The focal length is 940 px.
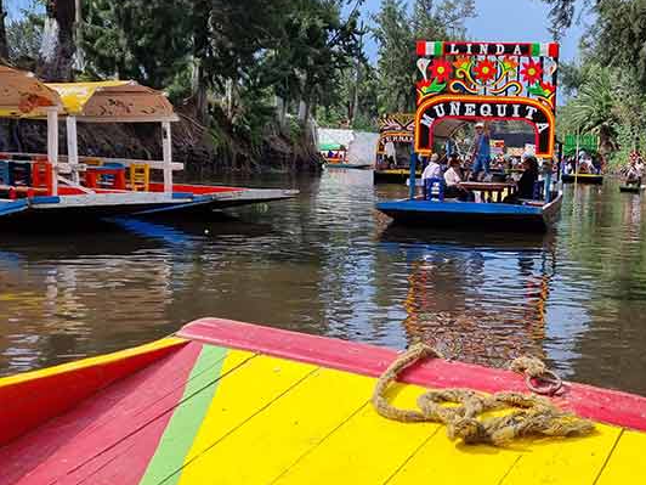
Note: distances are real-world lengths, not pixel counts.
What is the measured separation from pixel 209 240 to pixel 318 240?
72.9 inches

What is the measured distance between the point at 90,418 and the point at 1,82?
12.8 m

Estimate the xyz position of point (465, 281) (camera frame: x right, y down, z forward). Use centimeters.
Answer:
(175, 48, 1147)

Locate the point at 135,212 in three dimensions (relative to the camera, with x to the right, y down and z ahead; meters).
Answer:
(-3.33, -0.54, 16.84)

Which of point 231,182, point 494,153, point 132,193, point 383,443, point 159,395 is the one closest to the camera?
point 383,443

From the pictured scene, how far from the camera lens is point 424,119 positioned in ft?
60.0

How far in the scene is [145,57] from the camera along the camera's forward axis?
1366 inches

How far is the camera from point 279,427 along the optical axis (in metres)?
3.31

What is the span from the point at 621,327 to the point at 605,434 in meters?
6.06

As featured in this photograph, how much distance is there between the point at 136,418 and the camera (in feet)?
11.7

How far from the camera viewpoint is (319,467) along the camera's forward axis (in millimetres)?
3033

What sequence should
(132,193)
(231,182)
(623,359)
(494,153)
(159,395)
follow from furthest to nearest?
(494,153) → (231,182) → (132,193) → (623,359) → (159,395)

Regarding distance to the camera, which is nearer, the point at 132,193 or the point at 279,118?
the point at 132,193

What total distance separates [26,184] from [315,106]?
42156mm

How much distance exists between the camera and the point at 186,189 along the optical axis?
19.6 metres

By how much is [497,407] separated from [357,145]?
206 feet

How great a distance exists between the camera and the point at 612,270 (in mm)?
12862

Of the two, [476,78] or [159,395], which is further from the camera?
[476,78]

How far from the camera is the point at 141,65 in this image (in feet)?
115

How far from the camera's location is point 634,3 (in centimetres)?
2999

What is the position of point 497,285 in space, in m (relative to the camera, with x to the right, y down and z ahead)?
(2.10, 0.51, 11.22)

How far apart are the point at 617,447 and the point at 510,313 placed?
6.57 m

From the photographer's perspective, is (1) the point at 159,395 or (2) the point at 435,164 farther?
(2) the point at 435,164
